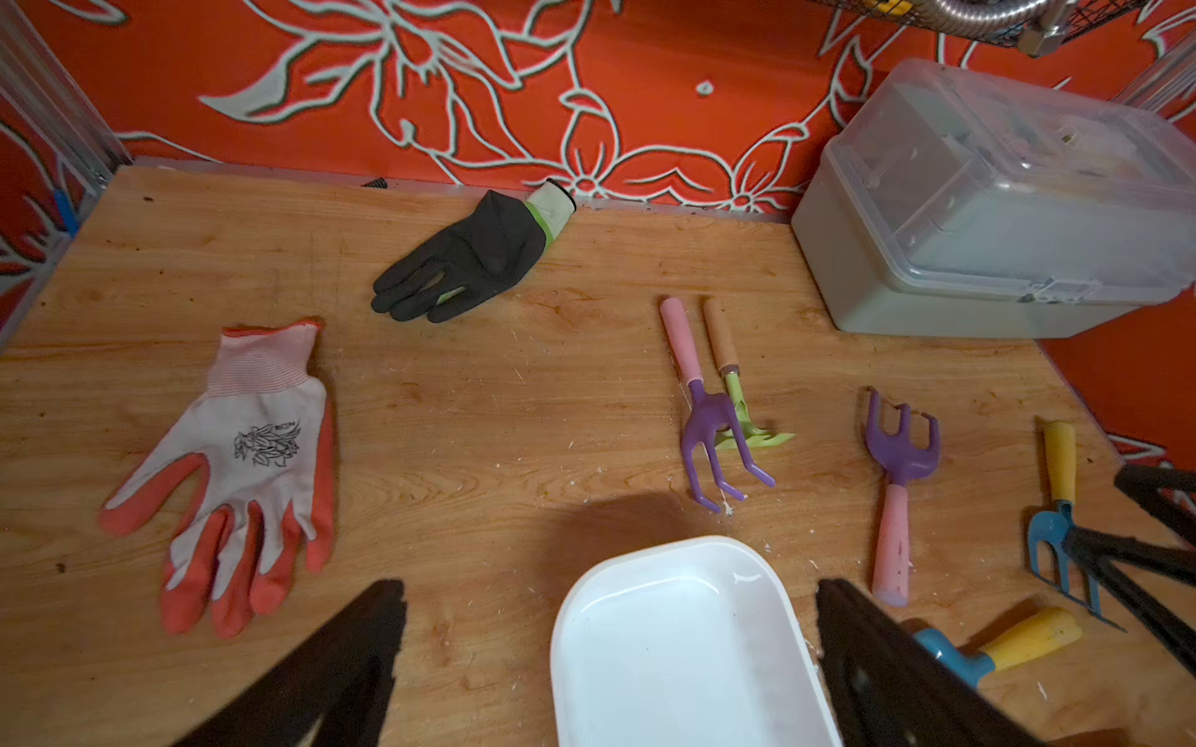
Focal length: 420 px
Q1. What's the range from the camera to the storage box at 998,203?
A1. 36.6 centimetres.

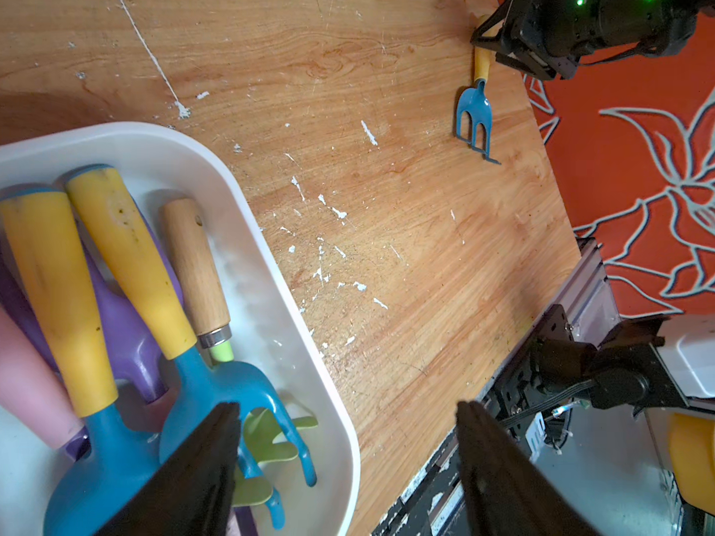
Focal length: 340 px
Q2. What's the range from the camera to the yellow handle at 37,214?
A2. 15.1 centimetres.

